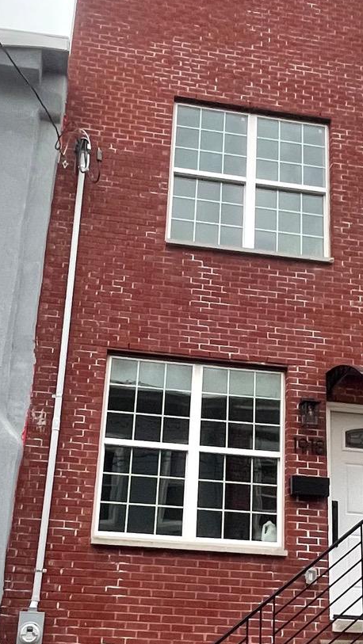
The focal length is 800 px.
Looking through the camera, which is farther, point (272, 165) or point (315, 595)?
point (272, 165)

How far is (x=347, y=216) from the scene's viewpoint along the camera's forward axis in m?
9.02

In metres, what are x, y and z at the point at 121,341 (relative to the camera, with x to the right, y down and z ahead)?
(-0.59, 0.20, 7.98)

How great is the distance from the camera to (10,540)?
7.09 metres

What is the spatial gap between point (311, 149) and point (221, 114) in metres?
1.12

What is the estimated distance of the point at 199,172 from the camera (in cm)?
896

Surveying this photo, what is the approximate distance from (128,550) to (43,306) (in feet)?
8.29

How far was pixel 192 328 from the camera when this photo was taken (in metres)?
8.14

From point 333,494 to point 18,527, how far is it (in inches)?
122

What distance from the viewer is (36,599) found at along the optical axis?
269 inches

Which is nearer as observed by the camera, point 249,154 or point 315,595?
point 315,595

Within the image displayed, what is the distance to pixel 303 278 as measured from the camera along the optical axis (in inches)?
338

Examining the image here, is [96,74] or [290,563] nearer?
[290,563]

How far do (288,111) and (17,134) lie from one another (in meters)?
3.12

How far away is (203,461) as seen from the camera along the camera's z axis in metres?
7.75

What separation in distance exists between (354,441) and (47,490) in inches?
125

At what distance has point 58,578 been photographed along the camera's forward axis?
7055 mm

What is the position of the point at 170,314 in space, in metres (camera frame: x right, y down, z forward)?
(-0.11, -0.06, 8.15)

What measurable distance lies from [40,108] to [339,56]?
12.3 feet

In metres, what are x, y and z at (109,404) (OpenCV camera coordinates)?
(-0.70, 0.81, 7.84)

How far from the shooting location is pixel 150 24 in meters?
9.49
